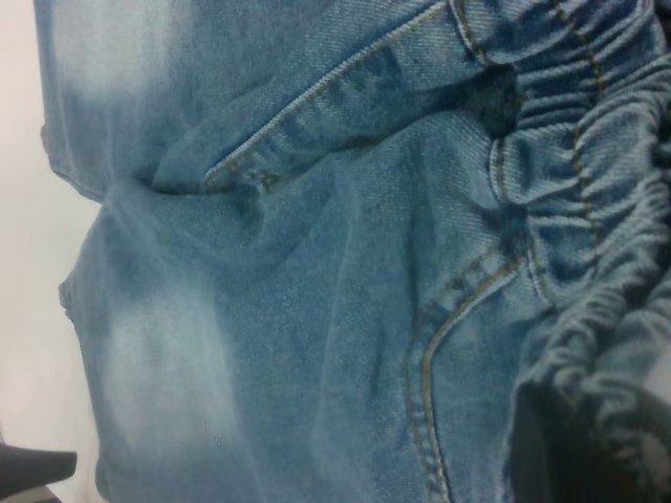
Input: Guess how far point <192, 285> is from the lens. Give it in centimeters. Just the number.
Output: 33.3
Input: Distance from camera: which is greater, point <368, 333> or point <222, 227>?
Output: point <222, 227>
Input: Tell me whether point <159, 22> is closer to the camera than point <264, 93>. (yes/no)
Output: no
Input: I wonder if point <274, 106> is further away from the camera than point <124, 31>. (yes/no)
Output: no
